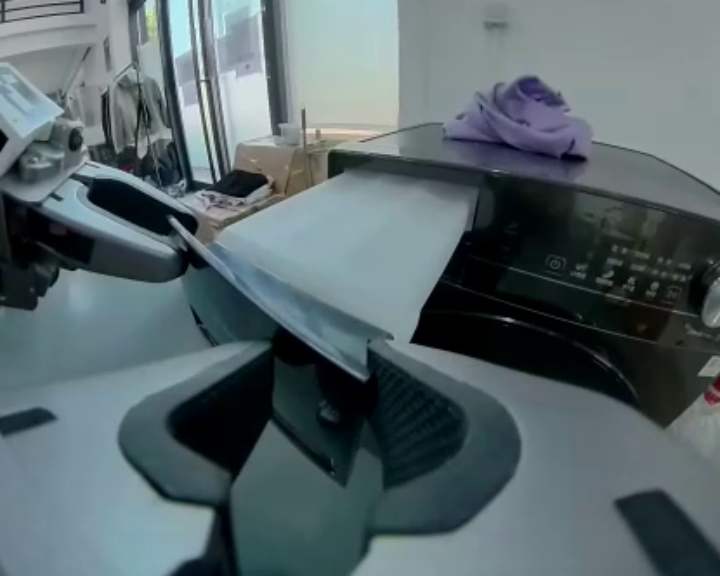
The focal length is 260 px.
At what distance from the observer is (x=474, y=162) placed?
247 millimetres

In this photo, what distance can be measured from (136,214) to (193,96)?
260.1 centimetres

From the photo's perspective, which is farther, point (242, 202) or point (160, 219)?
point (242, 202)

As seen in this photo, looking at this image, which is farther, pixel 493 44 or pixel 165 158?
pixel 165 158

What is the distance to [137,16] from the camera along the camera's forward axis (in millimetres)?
1304

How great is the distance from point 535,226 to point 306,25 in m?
1.707

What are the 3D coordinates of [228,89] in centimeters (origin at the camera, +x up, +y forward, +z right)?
(154.1, 150.0, -103.7)

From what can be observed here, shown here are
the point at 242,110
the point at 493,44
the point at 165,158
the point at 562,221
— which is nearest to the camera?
the point at 562,221

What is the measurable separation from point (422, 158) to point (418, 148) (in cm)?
6.5

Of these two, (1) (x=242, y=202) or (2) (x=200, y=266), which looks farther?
(1) (x=242, y=202)

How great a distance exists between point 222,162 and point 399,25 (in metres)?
1.933

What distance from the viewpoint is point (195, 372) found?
0.068m

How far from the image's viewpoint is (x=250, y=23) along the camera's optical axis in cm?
107.9

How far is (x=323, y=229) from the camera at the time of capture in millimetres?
173

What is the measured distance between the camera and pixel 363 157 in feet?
0.982

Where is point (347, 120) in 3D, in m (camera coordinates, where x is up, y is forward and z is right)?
(0.945, 1.283, -0.049)

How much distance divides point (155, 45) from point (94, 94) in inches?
63.86

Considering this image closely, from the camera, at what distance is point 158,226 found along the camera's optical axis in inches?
7.19

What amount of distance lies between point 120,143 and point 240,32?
172.4cm

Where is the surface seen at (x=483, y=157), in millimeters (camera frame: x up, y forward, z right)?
(144, 269, 149)

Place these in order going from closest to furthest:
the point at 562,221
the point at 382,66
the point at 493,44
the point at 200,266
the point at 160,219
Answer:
the point at 200,266
the point at 160,219
the point at 562,221
the point at 493,44
the point at 382,66

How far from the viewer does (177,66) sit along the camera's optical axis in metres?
1.532

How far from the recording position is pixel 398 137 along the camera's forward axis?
0.382m
